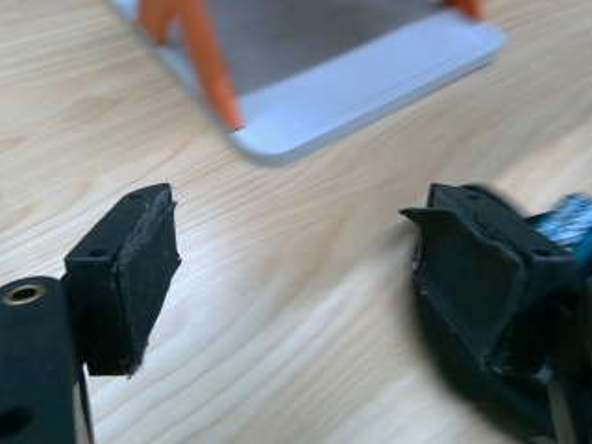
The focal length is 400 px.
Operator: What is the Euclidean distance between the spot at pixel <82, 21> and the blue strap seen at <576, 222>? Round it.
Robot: Roughly 37 centimetres.
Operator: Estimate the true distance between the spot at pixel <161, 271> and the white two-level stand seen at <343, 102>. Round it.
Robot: Roughly 21 centimetres.
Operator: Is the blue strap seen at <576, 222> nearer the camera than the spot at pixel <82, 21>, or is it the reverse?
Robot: The blue strap seen at <576, 222>.
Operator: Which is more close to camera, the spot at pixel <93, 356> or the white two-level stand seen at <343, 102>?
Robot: The spot at pixel <93, 356>.
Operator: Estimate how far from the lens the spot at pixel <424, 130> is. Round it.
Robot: Roughly 28 centimetres.
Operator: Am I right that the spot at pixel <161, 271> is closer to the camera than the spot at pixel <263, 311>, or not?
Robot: Yep.
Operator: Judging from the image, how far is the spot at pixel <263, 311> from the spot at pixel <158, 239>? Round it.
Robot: Roughly 11 centimetres.
